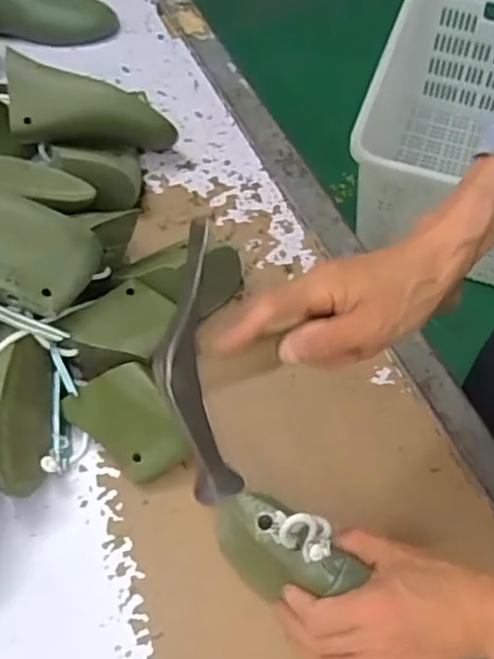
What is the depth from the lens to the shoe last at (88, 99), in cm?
63.4
